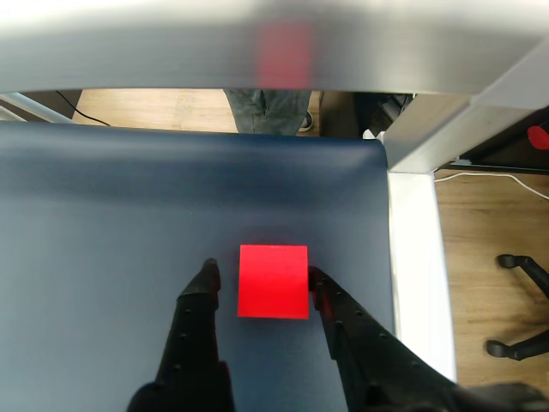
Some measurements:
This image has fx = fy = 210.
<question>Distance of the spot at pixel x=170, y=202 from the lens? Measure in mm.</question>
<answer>153mm.</answer>
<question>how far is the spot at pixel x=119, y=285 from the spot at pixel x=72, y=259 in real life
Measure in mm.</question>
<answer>39mm.</answer>
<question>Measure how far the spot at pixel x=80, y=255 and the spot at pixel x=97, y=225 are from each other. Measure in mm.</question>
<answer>23mm.</answer>
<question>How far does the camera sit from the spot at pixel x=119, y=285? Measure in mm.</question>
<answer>145mm.</answer>
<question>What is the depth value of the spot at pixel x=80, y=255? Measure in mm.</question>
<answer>148mm.</answer>
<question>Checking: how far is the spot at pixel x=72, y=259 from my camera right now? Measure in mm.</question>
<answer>147mm.</answer>
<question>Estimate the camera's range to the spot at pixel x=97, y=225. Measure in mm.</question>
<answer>151mm.</answer>
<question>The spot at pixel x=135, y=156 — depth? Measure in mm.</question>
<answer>157mm.</answer>
